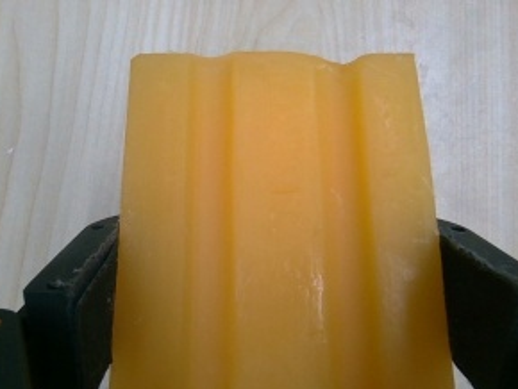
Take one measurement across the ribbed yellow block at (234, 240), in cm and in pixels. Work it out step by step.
Real span ≈ 6.4 cm
Opposite edges: (120, 240), (436, 240)
Apparent span = 436 - 120 = 316 px
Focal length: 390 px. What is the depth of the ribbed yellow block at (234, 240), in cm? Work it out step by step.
Depth = focal length · real span / apparent span = 390 · 6.4 / 316 = 7.9 cm
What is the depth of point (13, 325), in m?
0.064
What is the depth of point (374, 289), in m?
0.076
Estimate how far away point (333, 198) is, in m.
0.079
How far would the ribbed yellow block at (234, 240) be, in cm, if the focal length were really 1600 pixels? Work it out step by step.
Depth = focal length · real span / apparent span = 1600 · 6.4 / 316 = 32.4 cm
